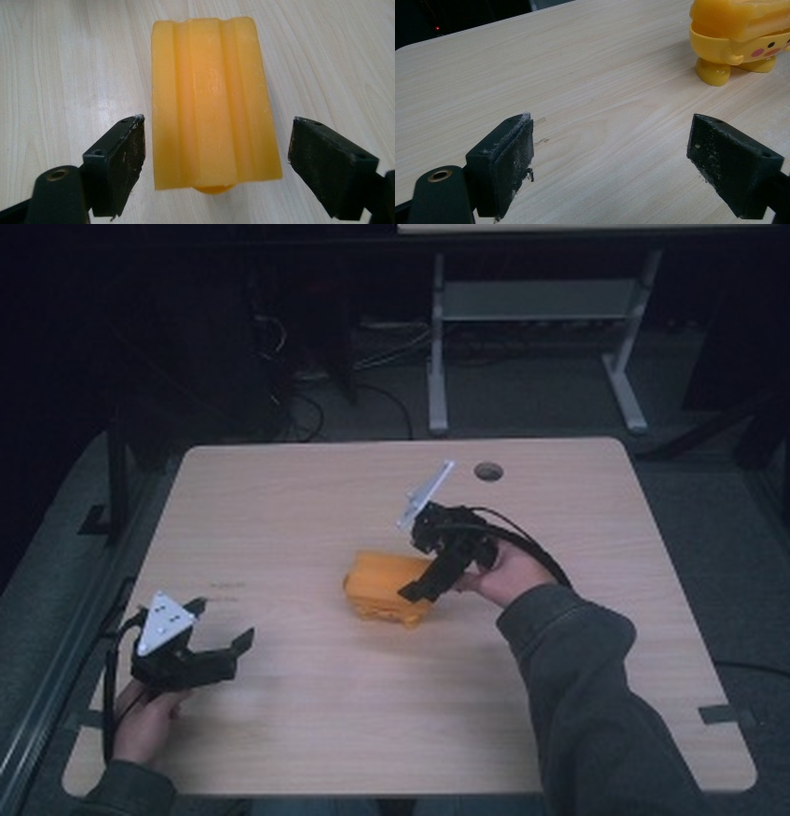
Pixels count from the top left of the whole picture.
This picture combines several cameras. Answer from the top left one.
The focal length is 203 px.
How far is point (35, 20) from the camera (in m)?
0.237
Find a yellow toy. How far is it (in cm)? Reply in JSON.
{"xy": [214, 100], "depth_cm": 12.1}
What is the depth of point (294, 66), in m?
0.224
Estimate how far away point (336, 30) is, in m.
0.236
